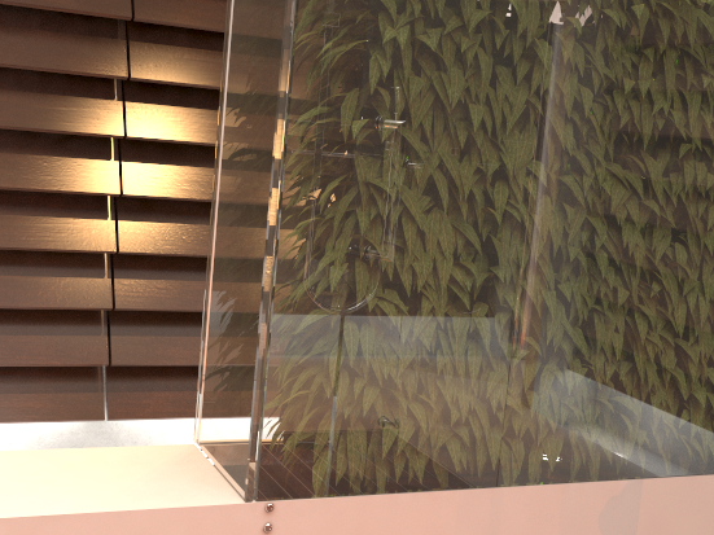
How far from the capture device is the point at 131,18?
151 inches

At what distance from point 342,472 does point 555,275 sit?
55 centimetres

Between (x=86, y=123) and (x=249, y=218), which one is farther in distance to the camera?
(x=86, y=123)

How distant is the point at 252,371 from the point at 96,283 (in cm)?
199

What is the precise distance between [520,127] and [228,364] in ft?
2.26

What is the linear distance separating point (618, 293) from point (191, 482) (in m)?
0.89

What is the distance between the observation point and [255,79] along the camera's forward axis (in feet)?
6.67

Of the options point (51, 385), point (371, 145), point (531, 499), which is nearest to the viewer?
point (371, 145)

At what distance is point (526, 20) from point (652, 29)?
280 mm

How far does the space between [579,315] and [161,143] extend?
2.09m

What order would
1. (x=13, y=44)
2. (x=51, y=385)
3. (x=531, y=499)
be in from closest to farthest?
(x=531, y=499) → (x=13, y=44) → (x=51, y=385)

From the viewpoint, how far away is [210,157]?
3978 mm

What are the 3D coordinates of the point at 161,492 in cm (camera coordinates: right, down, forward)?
(-34, 39, 203)

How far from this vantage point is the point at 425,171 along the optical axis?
6.70ft

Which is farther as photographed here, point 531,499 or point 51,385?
point 51,385

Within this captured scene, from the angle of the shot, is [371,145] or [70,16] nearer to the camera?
[371,145]

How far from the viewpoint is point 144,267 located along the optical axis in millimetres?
3947

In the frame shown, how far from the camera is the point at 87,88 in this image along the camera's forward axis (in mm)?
3790

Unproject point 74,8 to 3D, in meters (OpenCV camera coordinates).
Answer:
(-0.88, -0.81, 3.66)

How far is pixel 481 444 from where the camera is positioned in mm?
2178

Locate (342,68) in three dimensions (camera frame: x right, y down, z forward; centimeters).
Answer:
(-2, -34, 195)

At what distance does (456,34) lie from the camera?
202 centimetres

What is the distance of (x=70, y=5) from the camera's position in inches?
144
